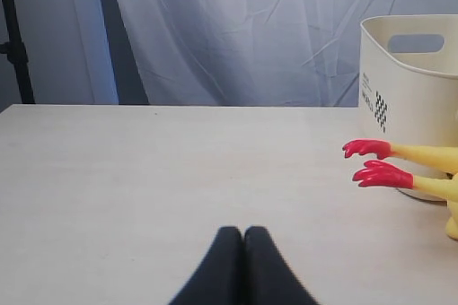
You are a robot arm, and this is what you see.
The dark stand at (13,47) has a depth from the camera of 77.1 cm.
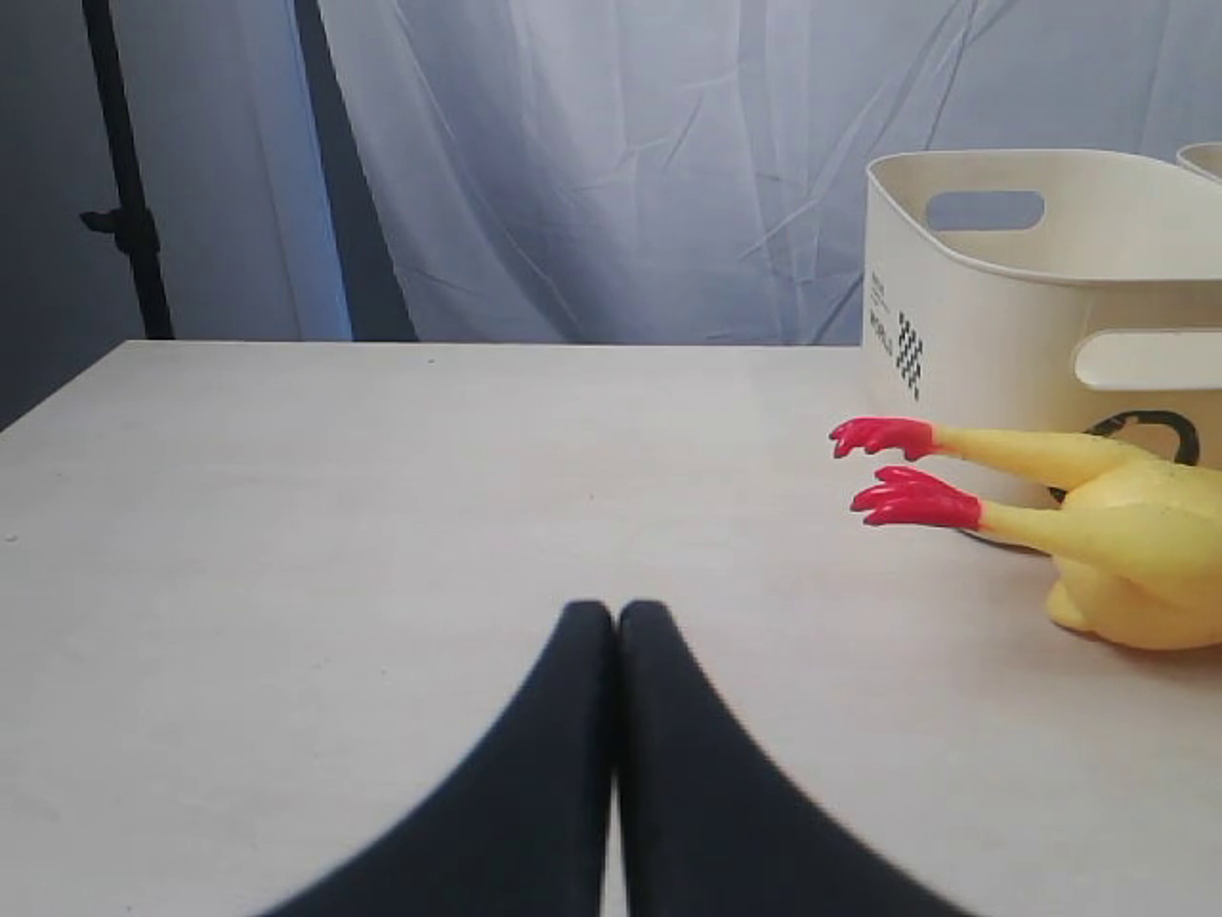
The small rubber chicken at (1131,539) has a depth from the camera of 35.1 cm.
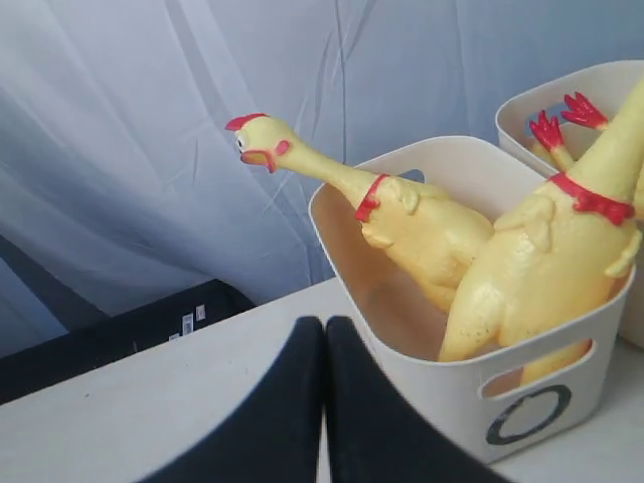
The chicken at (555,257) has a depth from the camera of 30.5 cm.
